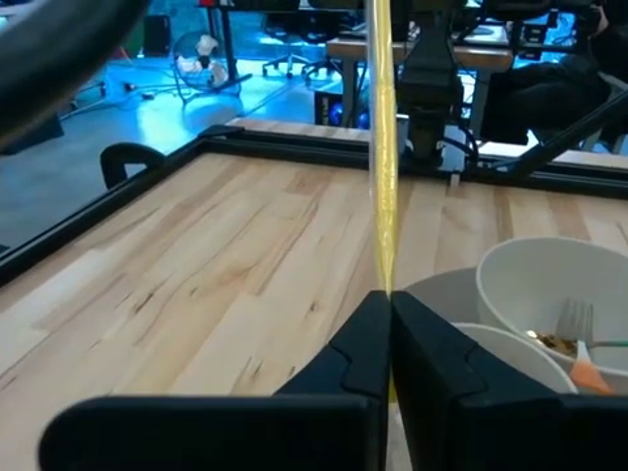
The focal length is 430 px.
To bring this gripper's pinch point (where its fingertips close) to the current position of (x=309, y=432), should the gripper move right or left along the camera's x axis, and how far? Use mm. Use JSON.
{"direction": "left", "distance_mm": 20}

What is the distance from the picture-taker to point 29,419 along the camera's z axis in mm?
308

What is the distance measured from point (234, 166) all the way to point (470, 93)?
1495mm

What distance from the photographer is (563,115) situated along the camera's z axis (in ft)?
6.272

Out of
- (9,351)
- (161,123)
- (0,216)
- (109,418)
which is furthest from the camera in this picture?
(161,123)

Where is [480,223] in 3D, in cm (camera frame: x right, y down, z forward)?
(20.9, -1.6, 51.4)

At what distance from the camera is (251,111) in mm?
3795

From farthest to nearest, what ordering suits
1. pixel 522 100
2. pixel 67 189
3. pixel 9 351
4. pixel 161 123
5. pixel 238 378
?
pixel 161 123 > pixel 67 189 > pixel 522 100 > pixel 9 351 > pixel 238 378

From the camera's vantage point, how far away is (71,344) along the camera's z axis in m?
0.368

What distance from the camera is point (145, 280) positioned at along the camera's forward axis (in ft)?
1.442

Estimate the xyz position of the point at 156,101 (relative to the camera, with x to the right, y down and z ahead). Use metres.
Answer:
(-1.539, -1.322, 4.324)

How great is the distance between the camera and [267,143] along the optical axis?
73.8 centimetres

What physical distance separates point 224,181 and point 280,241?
0.196 metres

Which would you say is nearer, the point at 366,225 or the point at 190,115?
the point at 366,225

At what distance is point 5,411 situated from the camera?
31.5 cm

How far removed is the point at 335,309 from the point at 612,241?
1.139 feet

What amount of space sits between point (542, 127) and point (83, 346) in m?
2.142

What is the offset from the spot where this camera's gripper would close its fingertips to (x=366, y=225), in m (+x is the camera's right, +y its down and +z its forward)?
(0.046, -0.032, 0.412)

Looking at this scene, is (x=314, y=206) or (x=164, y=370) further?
(x=314, y=206)

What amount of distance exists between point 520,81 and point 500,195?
5.594 feet

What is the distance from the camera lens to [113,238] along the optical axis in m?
0.511

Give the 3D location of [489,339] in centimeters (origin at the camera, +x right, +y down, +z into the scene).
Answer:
(9.1, 5.3, 21.0)

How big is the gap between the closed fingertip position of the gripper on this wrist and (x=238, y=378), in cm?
25.0

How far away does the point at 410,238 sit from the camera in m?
0.489

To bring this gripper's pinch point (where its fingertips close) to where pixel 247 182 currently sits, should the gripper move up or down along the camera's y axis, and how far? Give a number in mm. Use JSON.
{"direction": "up", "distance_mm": 98}

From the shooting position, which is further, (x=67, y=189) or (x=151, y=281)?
(x=67, y=189)

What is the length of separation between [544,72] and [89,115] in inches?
146.70
